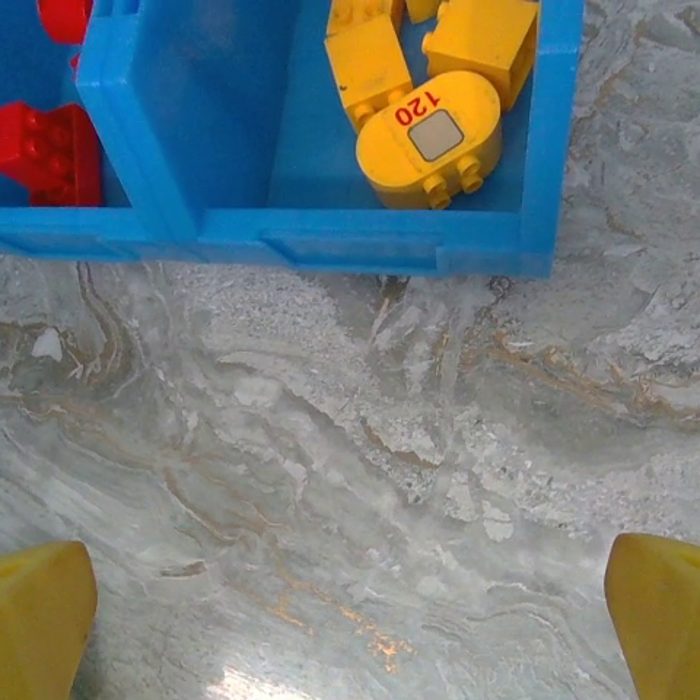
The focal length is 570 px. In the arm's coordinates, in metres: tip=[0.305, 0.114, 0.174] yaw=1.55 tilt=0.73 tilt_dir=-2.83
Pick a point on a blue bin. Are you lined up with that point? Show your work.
Blue bin: pixel (207, 95)
Where the gripper would land, going straight down: (456, 519)
Gap right in the picture ~ -0.082 m
Gap up in the picture ~ 0.170 m
Picture right, in the arm's axes = (cos(yaw), sin(yaw)) = (cos(1.55), sin(1.55)) = (0.021, 1.000)
Picture up, in the arm's axes = (-sin(yaw), cos(yaw)) = (-1.000, 0.021)
Move = gap right * picture right + gap up * picture up = -0.082 * (0.021, 1.000) + 0.170 * (-1.000, 0.021) = (-0.172, -0.078) m
Goal = tip + move = (0.305, 0.114) + (-0.172, -0.078) = (0.133, 0.036) m
Distance to move = sqrt((-0.172)**2 + (-0.078)**2) = 0.189 m
Lined up (within 0.02 m)? 0.189 >= 0.02, so no
